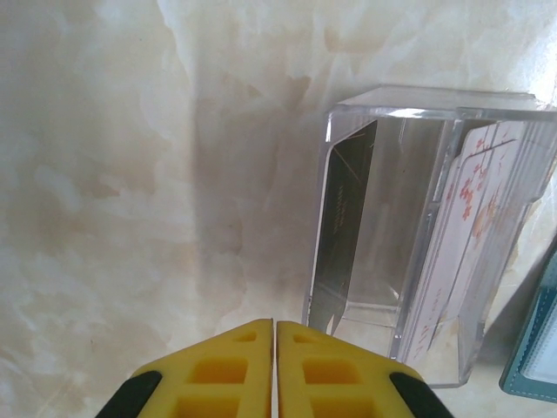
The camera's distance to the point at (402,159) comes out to fourteen centimetres.
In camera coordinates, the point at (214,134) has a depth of fifteen centimetres.
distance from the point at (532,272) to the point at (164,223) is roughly eighteen centimetres
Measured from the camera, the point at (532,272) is sixteen centimetres away.
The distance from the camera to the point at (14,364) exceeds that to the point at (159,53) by nine centimetres.
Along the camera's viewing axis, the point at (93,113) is fifteen centimetres out.
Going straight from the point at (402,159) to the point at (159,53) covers eleven centimetres.
